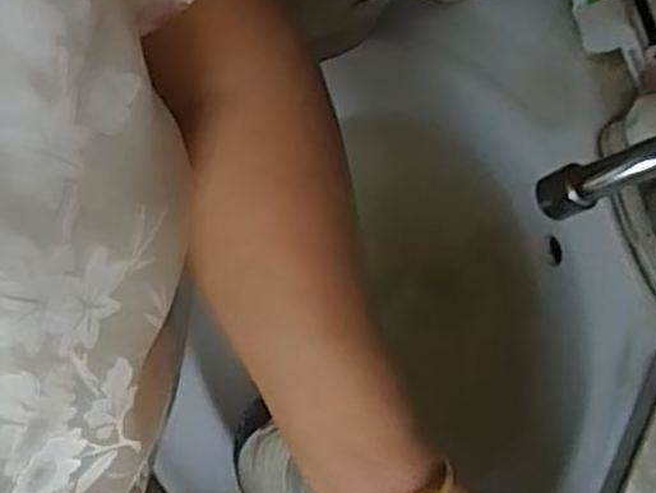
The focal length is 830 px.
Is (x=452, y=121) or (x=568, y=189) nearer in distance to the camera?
(x=568, y=189)

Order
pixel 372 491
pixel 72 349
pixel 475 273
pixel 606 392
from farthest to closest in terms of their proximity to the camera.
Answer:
pixel 475 273 > pixel 606 392 > pixel 372 491 > pixel 72 349

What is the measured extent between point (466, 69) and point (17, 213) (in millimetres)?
469

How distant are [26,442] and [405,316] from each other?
1.474ft

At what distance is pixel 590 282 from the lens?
0.587m

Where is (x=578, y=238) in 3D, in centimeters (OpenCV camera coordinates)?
(17.5, -0.6, 59.3)

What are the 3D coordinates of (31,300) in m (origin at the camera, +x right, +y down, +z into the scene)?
(-0.068, 0.012, 0.187)

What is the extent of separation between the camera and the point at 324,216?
0.335 metres

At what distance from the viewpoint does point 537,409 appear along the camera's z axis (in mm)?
582

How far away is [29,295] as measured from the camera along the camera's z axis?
0.186m

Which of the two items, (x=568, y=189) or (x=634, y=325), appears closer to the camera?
(x=568, y=189)

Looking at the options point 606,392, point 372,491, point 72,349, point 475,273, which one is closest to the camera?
point 72,349

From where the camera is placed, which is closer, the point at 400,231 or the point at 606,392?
the point at 606,392

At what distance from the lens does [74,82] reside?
17.8 cm

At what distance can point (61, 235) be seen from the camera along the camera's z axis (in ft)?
0.621

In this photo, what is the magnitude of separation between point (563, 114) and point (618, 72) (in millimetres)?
52

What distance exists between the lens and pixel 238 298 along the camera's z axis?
13.58 inches

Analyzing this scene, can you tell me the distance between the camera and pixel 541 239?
0.603 m

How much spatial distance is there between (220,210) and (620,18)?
38.2 cm

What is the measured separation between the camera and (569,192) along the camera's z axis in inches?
15.27

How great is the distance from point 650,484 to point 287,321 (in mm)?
305

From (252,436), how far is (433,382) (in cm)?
19.0

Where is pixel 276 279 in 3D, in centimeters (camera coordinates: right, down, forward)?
(-2.1, 1.3, 33.7)
